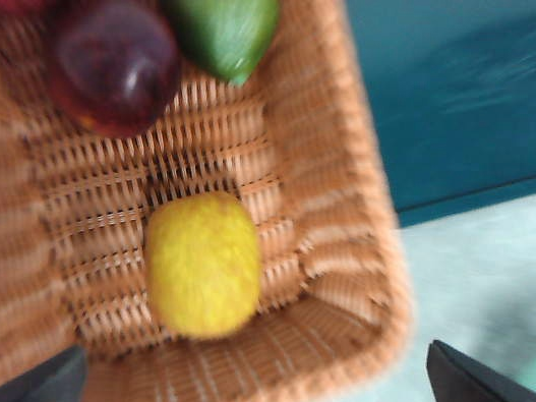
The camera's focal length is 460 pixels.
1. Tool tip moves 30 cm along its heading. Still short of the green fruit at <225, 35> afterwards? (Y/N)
N
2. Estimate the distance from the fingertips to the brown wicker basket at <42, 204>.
roughly 17.2 cm
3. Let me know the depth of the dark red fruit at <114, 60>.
roughly 20.0 cm
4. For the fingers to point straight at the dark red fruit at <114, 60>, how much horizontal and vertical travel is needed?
6.3 cm to the left, 7.5 cm up
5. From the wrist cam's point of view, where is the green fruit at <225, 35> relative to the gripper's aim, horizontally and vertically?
1.7 cm to the left, 8.7 cm up
